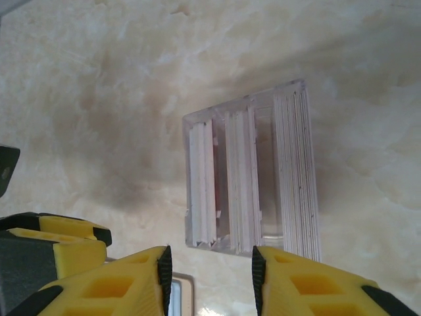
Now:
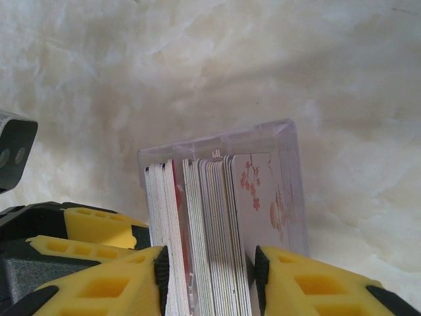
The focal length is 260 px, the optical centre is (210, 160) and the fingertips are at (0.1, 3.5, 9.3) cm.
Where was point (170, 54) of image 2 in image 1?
[213, 52]
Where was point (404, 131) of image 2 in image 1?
[405, 96]
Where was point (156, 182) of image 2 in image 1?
[198, 135]
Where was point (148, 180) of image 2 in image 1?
[191, 134]
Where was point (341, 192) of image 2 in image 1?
[356, 148]
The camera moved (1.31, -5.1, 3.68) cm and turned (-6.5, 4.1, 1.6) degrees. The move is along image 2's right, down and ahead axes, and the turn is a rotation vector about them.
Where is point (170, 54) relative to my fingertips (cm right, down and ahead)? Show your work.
Same point in image 1: (213, 52)
Lens distortion: small
Without the rotation = (213, 52) rotated by (6.5, -4.1, -1.6) degrees = (190, 15)
Parallax in y = 15 - 54 = -39 px
Pixels from centre = 15 - 160 = -145 px
Depth = (focal length * move down - pixels from centre * move ahead) / parallax = (260 * (-5.1) - (-145) * 3.68) / (-39) = (-1326 - (-533.6)) / (-39) = -792.4 / (-39) = 20.3 cm
Right of the camera = (x - centre x) * depth / focal length = (170 - 210) * 20.3 / 260 = -3.1 cm
Down from the camera = (y - centre y) * depth / focal length = (54 - 160) * 20.3 / 260 = -8.3 cm
From the fingertips = (right, down, depth) - fingertips = (-3.1, -8.3, 20.3) - (0.1, 3.5, 9.3) = (-3.2, -11.8, 11.0) cm
Between the fingers? no
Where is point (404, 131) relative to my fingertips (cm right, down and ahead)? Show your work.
Same point in image 1: (405, 96)
Lens distortion: small
Without the rotation = (405, 96) rotated by (6.5, -4.1, -1.6) degrees = (381, 63)
Parallax in y = 63 - 131 = -68 px
Pixels from centre = 63 - 160 = -97 px
Depth = (focal length * move down - pixels from centre * move ahead) / parallax = (260 * (-5.1) - (-97) * 3.68) / (-68) = (-1326 - (-356.96)) / (-68) = -969.04 / (-68) = 14.3 cm
Right of the camera = (x - centre x) * depth / focal length = (404 - 210) * 14.3 / 260 = 10.7 cm
Down from the camera = (y - centre y) * depth / focal length = (131 - 160) * 14.3 / 260 = -1.6 cm
From the fingertips = (right, down, depth) - fingertips = (10.7, -1.6, 14.3) - (0.1, 3.5, 9.3) = (10.6, -5.1, 5.0) cm
Between the fingers? no
